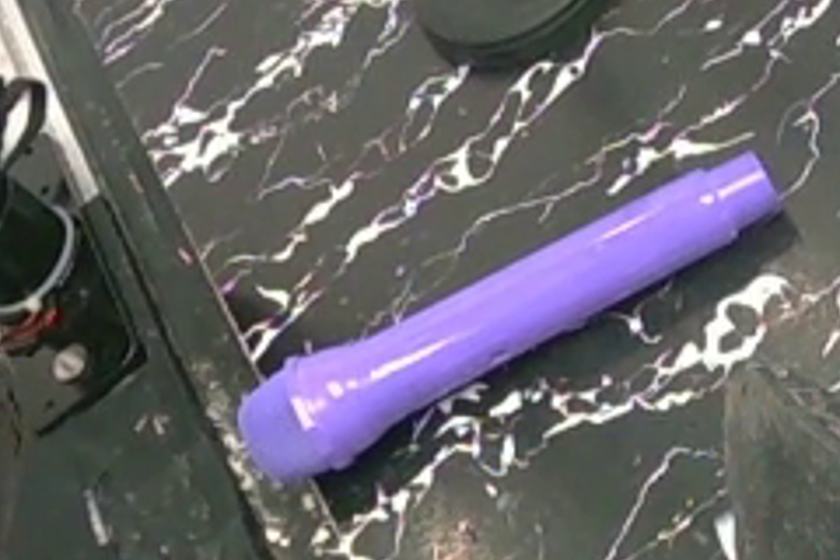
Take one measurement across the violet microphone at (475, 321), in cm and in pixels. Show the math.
True span: about 23.1 cm
Edge pixels: (249, 453), (754, 159)
Span in pixels = sqrt((754 - 249)^2 + (453 - 159)^2) = 584 px
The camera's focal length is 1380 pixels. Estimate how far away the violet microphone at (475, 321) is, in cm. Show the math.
Depth = focal length * true span / span in pixels = 1380 * 23.1 / 584 = 54.6 cm
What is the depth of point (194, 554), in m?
0.597
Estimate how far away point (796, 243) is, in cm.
52.8
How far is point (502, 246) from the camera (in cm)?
59.8
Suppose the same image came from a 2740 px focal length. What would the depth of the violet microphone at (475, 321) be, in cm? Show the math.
Depth = focal length * true span / span in pixels = 2740 * 23.1 / 584 = 108.4 cm
